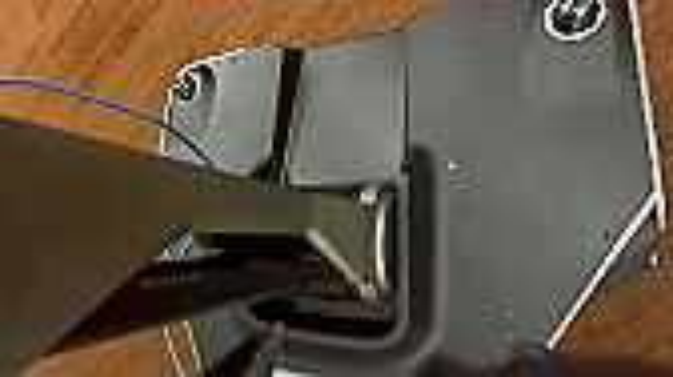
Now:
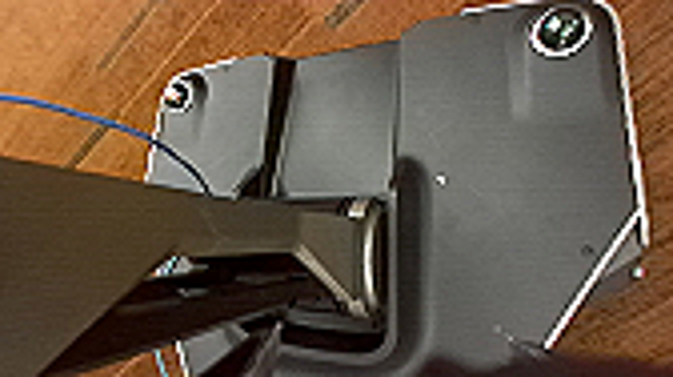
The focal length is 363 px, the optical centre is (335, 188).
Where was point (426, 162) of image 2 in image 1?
[437, 150]
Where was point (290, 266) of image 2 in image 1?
[302, 251]
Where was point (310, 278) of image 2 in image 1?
[322, 262]
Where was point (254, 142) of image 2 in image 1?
[262, 132]
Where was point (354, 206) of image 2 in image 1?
[366, 190]
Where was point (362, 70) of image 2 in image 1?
[371, 58]
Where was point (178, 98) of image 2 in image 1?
[186, 90]
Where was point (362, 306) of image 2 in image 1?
[374, 291]
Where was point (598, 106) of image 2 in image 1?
[613, 90]
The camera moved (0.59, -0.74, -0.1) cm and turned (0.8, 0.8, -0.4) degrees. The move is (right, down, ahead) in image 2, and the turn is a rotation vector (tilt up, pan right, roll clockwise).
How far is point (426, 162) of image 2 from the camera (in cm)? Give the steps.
In image 1: (437, 150)
Lens distortion: small
Corrected for the turn = (437, 150) rotated by (-0.8, -0.8, 0.4) degrees = (432, 156)
Shift in x = 432 - 426 = 6 px, too small to triangulate
Estimated depth ≈ 40.8 cm
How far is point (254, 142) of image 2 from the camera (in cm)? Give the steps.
In image 1: (262, 132)
Lens distortion: small
Corrected for the turn = (262, 132) rotated by (-0.8, -0.8, 0.4) degrees = (257, 136)
Shift in y = 136 - 142 = -6 px, too small to triangulate
Estimated depth ≈ 51.4 cm
